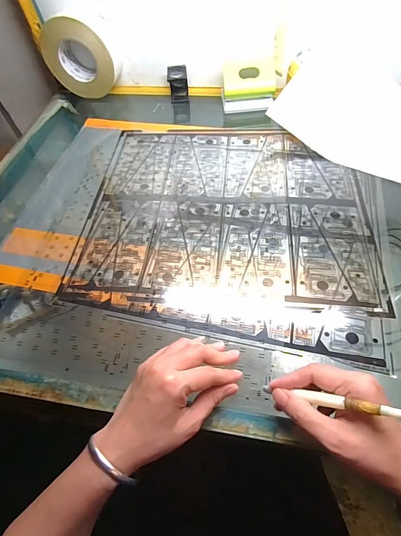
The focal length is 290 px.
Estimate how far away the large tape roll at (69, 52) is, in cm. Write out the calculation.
Edge pixels: (45, 21), (109, 93)
Physical size ≈ 19.8 cm
Apparent size = √((109 - 45)² + (93 - 21)²) = 96 px
Distance from the camera = focal length · physical size / apparent size = 290 · 19.8 / 96 = 59.8 cm
